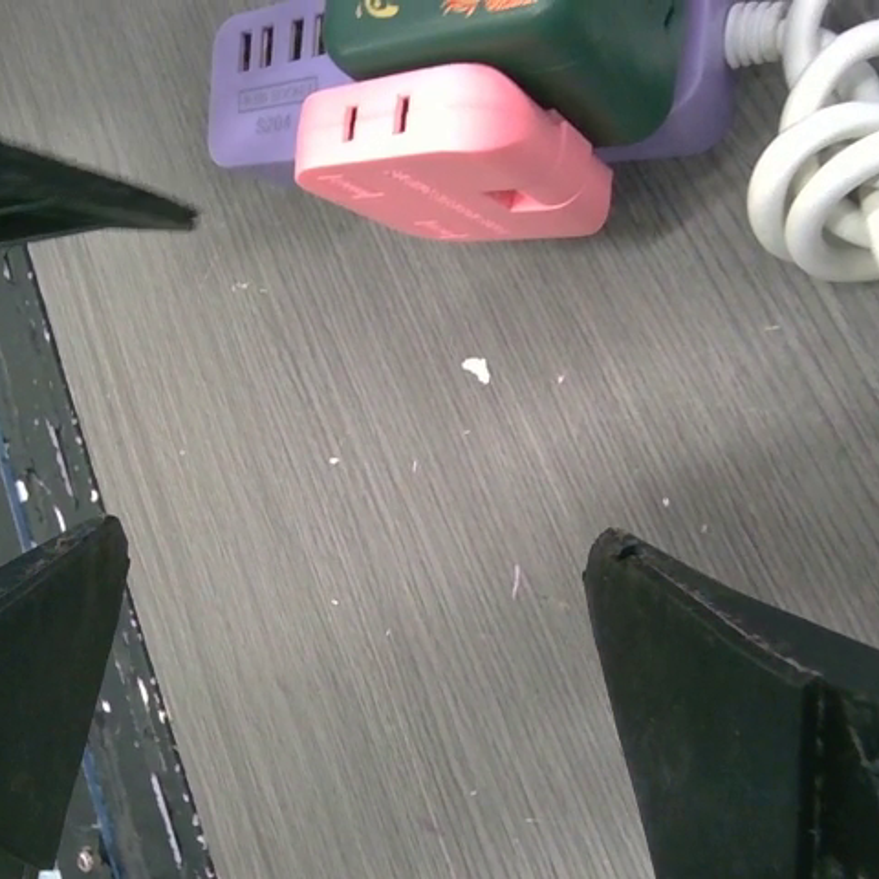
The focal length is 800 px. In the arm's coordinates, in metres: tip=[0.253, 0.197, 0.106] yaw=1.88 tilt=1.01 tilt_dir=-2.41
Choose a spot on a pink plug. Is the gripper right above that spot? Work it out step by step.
Pink plug: at (433, 151)
Going straight down, the gripper lands at: (543, 511)
Error right in the picture ≈ 0.015 m, after correcting for the viewing angle (in raw pixels, the point is left of the landing spot)
Error up in the picture ≈ 0.073 m
Picture right, in the arm's axes = (cos(yaw), sin(yaw)) = (cos(1.88), sin(1.88)) = (-0.304, 0.953)
Picture up, in the arm's axes = (-sin(yaw), cos(yaw)) = (-0.953, -0.304)
Move = error right × picture right + error up × picture up = 0.015 × (-0.304, 0.953) + 0.073 × (-0.953, -0.304) = (-0.074, -0.008) m
Goal = tip + move = (0.253, 0.197) + (-0.074, -0.008) = (0.179, 0.189) m
Length of the move = √((-0.074)² + (-0.008)²) = 0.074 m
Lined up (within 0.02 m)? 0.074 ≥ 0.02, so no
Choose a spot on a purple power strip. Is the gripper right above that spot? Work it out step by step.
Purple power strip: at (271, 65)
Going straight down, the gripper lands at: (543, 511)
Error right in the picture ≈ -0.074 m
Error up in the picture ≈ 0.138 m
Picture right, in the arm's axes = (cos(yaw), sin(yaw)) = (cos(1.88), sin(1.88)) = (-0.304, 0.953)
Picture up, in the arm's axes = (-sin(yaw), cos(yaw)) = (-0.953, -0.304)
Move = error right × picture right + error up × picture up = -0.074 × (-0.304, 0.953) + 0.138 × (-0.953, -0.304) = (-0.109, -0.112) m
Goal = tip + move = (0.253, 0.197) + (-0.109, -0.112) = (0.144, 0.085) m
Length of the move = √((-0.109)² + (-0.112)²) = 0.156 m
Lined up (within 0.02 m)? 0.156 ≥ 0.02, so no
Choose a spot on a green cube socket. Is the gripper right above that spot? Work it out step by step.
Green cube socket: at (585, 54)
Going straight down, the gripper lands at: (543, 511)
Error right in the picture ≈ 0.040 m
Error up in the picture ≈ 0.089 m
Picture right, in the arm's axes = (cos(yaw), sin(yaw)) = (cos(1.88), sin(1.88)) = (-0.304, 0.953)
Picture up, in the arm's axes = (-sin(yaw), cos(yaw)) = (-0.953, -0.304)
Move = error right × picture right + error up × picture up = 0.040 × (-0.304, 0.953) + 0.089 × (-0.953, -0.304) = (-0.097, 0.011) m
Goal = tip + move = (0.253, 0.197) + (-0.097, 0.011) = (0.156, 0.208) m
Length of the move = √((-0.097)² + 0.011²) = 0.098 m
Lined up (within 0.02 m)? 0.098 ≥ 0.02, so no
